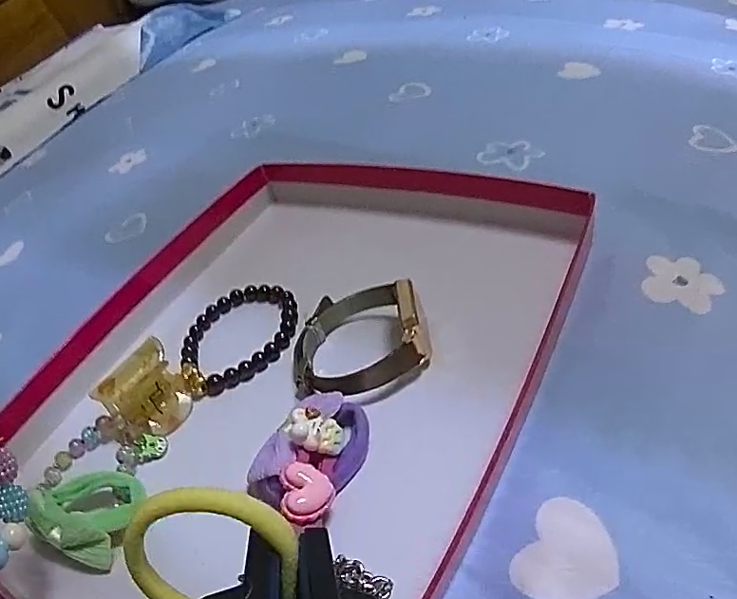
Q1. How far off is point <54, 598> from whoever took this picture? No need to be exact.
A1. 18 centimeters.

Q2. what depth is point <535, 462> at
No need to be exact.
A2. 20 centimeters.

Q3. please estimate depth for point <453, 79>
No need to be exact.
A3. 48 centimeters.

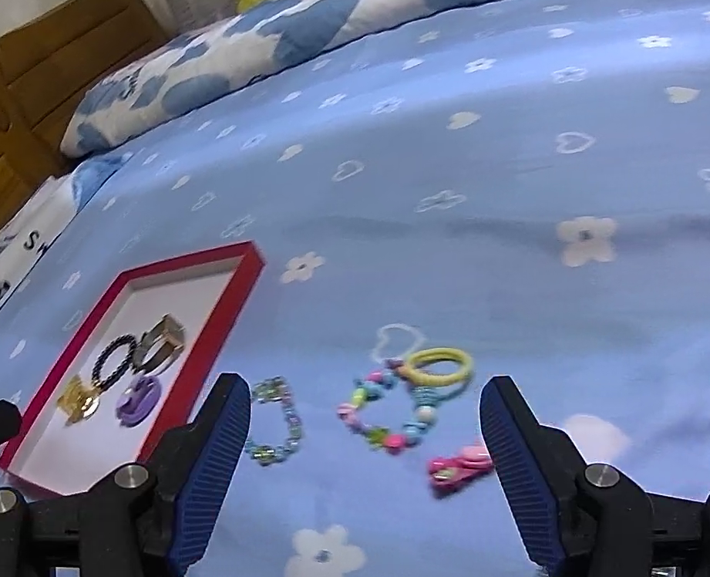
Q4. How far off is point <706, 480> from whoever took this picture? No need to be exact.
A4. 16 centimeters.

Q5. what depth is point <39, 335> at
No need to be exact.
A5. 60 centimeters.

Q6. please estimate depth for point <365, 565>
No need to be exact.
A6. 20 centimeters.

